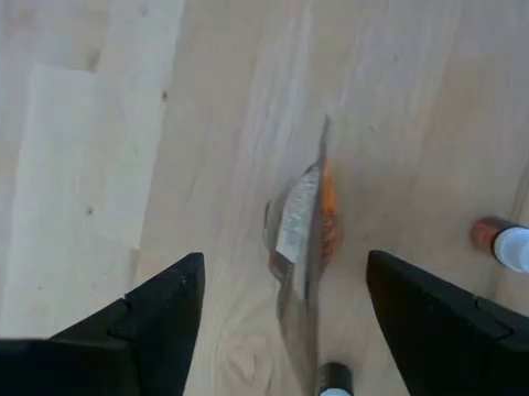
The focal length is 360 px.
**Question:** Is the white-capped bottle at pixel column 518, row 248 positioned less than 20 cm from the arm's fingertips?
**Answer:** yep

